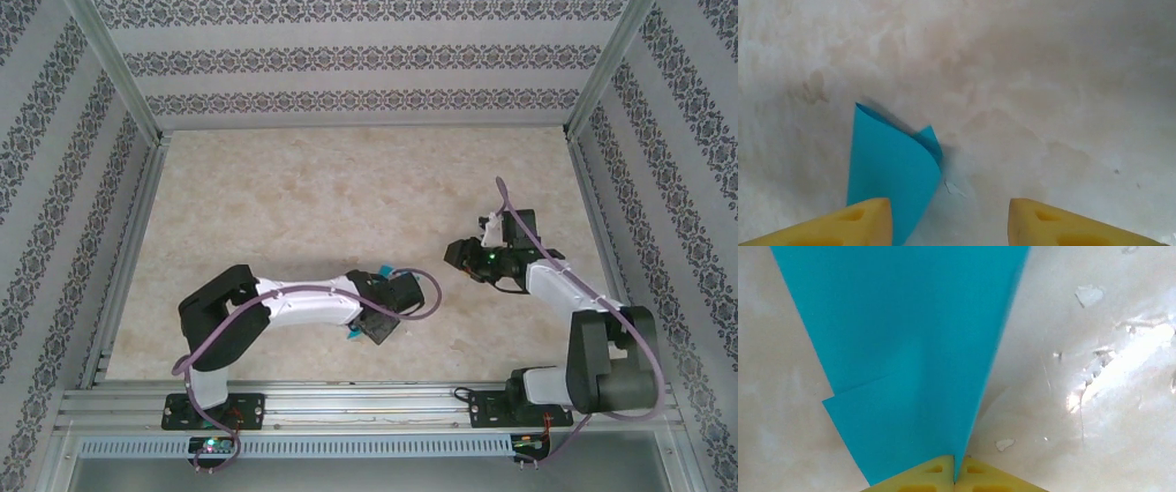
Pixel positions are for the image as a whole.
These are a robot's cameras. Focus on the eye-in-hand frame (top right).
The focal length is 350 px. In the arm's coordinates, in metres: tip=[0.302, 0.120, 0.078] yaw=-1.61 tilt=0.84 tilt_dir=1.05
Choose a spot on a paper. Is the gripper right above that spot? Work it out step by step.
Paper: at (891, 165)
Spot straight below the gripper: (1066, 158)
Offset right in the image: about -0.112 m
Offset up in the image: about -0.027 m
Image right, in the arm's axes = (cos(yaw), sin(yaw)) = (cos(-1.61), sin(-1.61)) = (-0.039, -0.999)
Image up, in the arm's axes = (-sin(yaw), cos(yaw)) = (0.999, -0.039)
Move = offset right * image right + offset up * image up = -0.112 * (-0.039, -0.999) + (-0.027) * (0.999, -0.039) = (-0.023, 0.113) m
Goal = tip + move = (0.302, 0.120) + (-0.023, 0.113) = (0.279, 0.233) m
Length of the move = sqrt((-0.023)^2 + 0.113^2) = 0.115 m
Lined up (within 0.02 m)? 0.115 >= 0.02, so no
